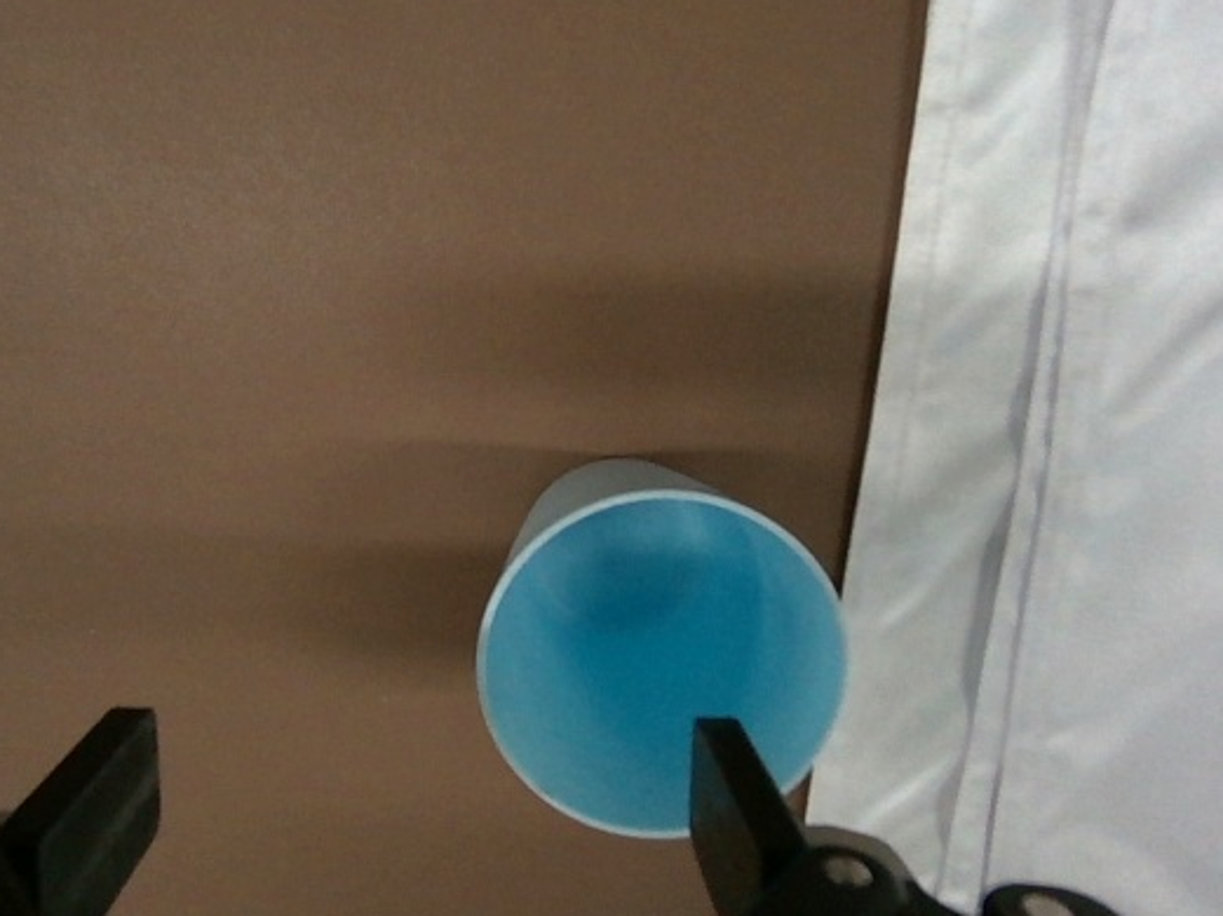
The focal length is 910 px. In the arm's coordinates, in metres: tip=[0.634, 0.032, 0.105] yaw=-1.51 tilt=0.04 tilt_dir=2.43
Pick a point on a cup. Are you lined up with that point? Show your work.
Cup: at (667, 654)
Where the gripper would land: (460, 580)
Error right in the picture ≈ 0.059 m
Error up in the picture ≈ -0.018 m
Picture right, in the arm's axes = (cos(yaw), sin(yaw)) = (cos(-1.51), sin(-1.51)) = (0.061, -0.998)
Picture up, in the arm's axes = (-sin(yaw), cos(yaw)) = (0.998, 0.061)
Move = error right * picture right + error up * picture up = 0.059 * (0.061, -0.998) + (-0.018) * (0.998, 0.061) = (-0.014, -0.060) m
Goal = tip + move = (0.634, 0.032) + (-0.014, -0.060) = (0.620, -0.028) m
Distance to move = sqrt((-0.014)^2 + (-0.060)^2) = 0.062 m
Lined up (within 0.02 m)? 0.062 >= 0.02, so no
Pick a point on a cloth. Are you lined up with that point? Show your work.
Cloth: at (1064, 426)
Where the gripper would land: (460, 580)
Error right in the picture ≈ 0.173 m
Error up in the picture ≈ 0.044 m
Picture right, in the arm's axes = (cos(yaw), sin(yaw)) = (cos(-1.51), sin(-1.51)) = (0.061, -0.998)
Picture up, in the arm's axes = (-sin(yaw), cos(yaw)) = (0.998, 0.061)
Move = error right * picture right + error up * picture up = 0.173 * (0.061, -0.998) + 0.044 * (0.998, 0.061) = (0.054, -0.170) m
Goal = tip + move = (0.634, 0.032) + (0.054, -0.170) = (0.688, -0.138) m
Distance to move = sqrt(0.054^2 + (-0.170)^2) = 0.178 m
Lined up (within 0.02 m)? 0.178 >= 0.02, so no
